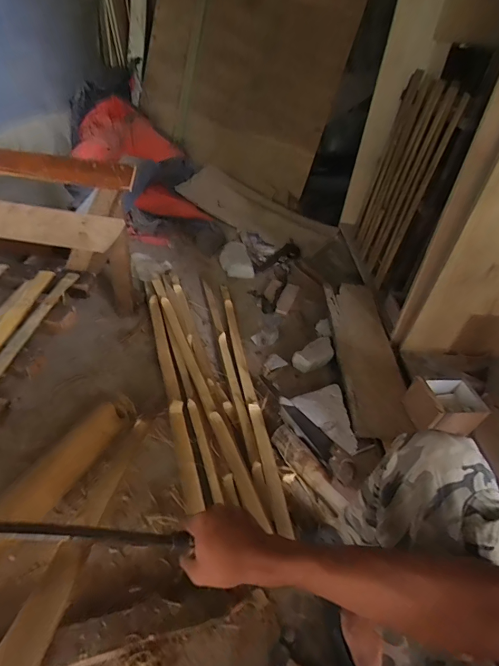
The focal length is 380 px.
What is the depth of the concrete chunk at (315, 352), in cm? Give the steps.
Opposite edges: (293, 366), (332, 345)
Real size ≈ 14.8 cm
Size in the image = √((332 − 293)² + (366 − 345)²) = 44 px
Distance = focal length × real size / size in the image = 380 × 14.8 / 44 = 127.8 cm
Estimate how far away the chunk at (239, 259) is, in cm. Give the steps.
Opposite edges: (236, 241), (236, 278)
Real size ≈ 16.5 cm
Size in the image = 278 − 241 = 37 px
Distance = focal length × real size / size in the image = 380 × 16.5 / 37 = 169.5 cm
